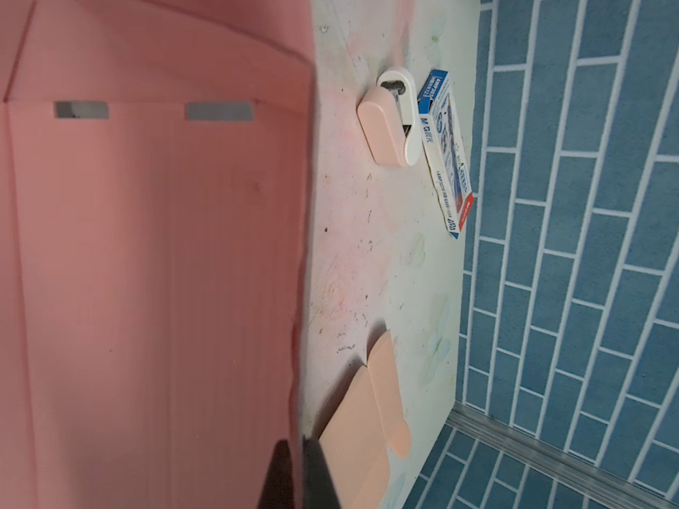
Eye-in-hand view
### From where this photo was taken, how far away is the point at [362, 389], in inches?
14.5 in

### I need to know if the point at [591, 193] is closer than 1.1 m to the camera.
Yes

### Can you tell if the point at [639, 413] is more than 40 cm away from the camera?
Yes

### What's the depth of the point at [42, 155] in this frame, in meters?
0.122 m

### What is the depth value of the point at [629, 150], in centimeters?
44.6 cm

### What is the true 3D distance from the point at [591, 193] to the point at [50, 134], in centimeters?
54.3 cm

